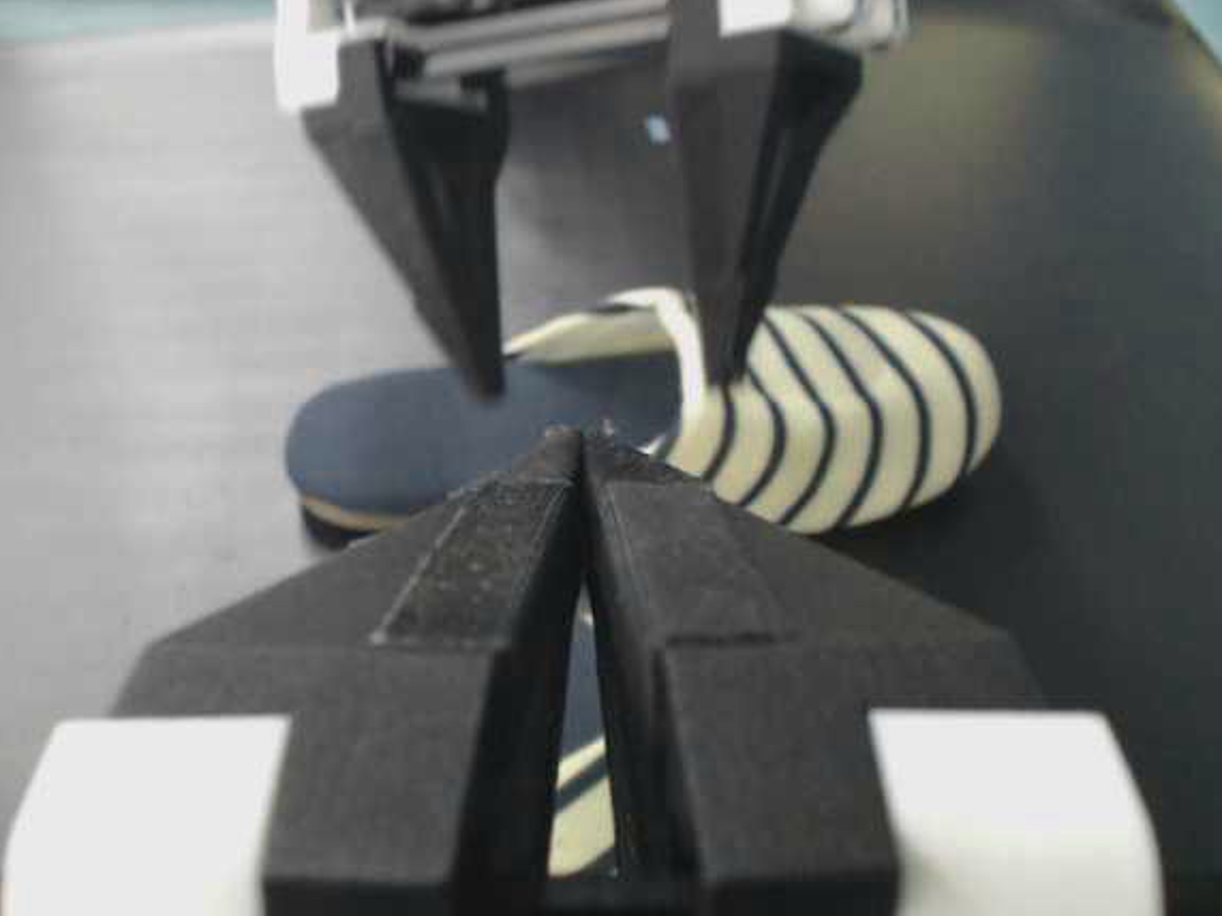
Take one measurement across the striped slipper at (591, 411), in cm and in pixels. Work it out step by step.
True size ≈ 25.3 cm
Edges: (300, 414), (1000, 408)
Size in the image = √((1000 − 300)² + (414 − 408)²) = 700 px
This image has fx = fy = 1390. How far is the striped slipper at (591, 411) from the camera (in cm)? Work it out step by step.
Depth = focal length × true size ÷ size in the image = 1390 × 25.3 ÷ 700 = 50.2 cm
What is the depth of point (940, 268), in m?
0.602
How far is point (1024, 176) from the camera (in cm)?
65.4
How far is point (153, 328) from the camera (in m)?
0.576
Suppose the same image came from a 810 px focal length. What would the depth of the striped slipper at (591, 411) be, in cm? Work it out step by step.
Depth = focal length × true size ÷ size in the image = 810 × 25.3 ÷ 700 = 29.3 cm
